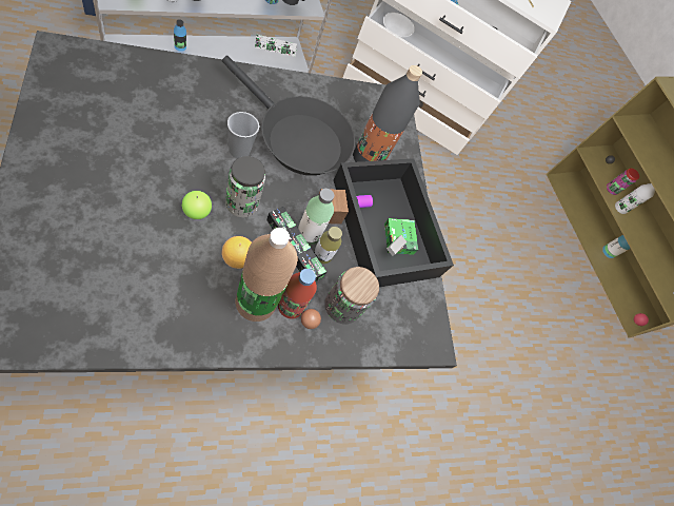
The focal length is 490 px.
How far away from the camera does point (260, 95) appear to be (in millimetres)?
1231

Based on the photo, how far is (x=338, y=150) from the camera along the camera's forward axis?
128.1 cm

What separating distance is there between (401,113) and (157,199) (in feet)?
1.90

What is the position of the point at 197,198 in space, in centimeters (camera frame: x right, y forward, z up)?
(-30.0, 105.1, 11.7)

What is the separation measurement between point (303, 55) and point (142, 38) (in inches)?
28.43

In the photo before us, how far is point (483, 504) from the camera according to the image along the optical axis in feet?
5.52

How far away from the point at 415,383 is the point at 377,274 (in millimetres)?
877

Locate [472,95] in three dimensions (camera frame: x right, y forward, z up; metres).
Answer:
(0.571, 2.059, 0.664)

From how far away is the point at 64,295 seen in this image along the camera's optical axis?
3.118ft

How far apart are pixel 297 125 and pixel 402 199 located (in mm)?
337

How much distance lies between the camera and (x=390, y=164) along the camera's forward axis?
1218 mm

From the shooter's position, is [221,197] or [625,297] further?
[625,297]

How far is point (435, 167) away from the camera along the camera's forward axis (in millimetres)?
2290

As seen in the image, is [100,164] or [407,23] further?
[407,23]

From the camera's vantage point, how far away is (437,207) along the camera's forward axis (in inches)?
86.24

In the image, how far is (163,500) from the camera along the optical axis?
1.44 metres

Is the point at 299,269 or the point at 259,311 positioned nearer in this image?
the point at 259,311
